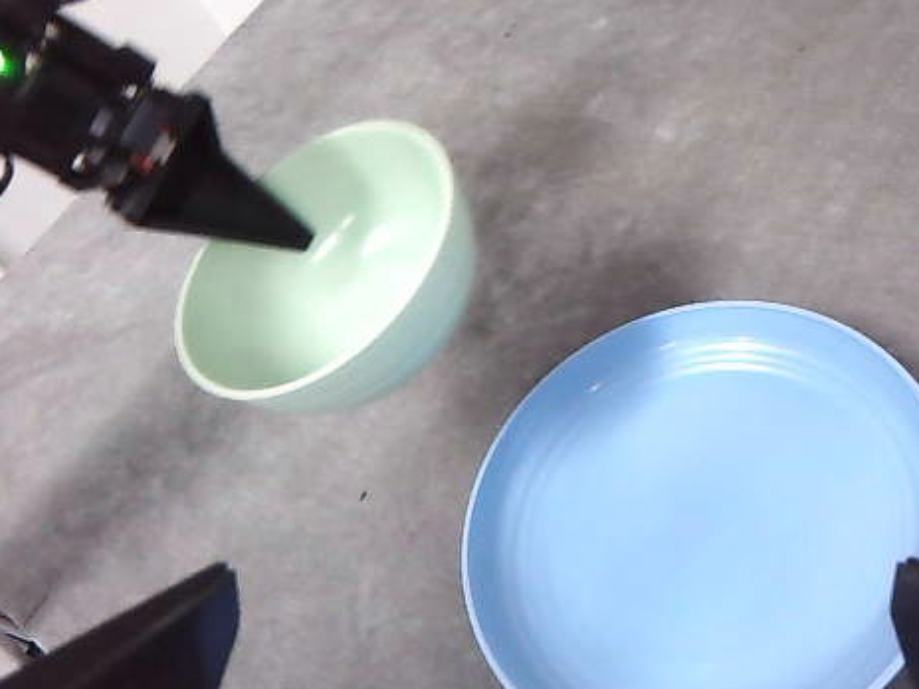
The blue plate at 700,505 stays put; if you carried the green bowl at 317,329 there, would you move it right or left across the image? Right.
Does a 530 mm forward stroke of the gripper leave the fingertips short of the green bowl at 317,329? No.
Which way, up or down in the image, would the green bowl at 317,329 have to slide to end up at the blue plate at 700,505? Down.
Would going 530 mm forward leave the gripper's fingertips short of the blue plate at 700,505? No.
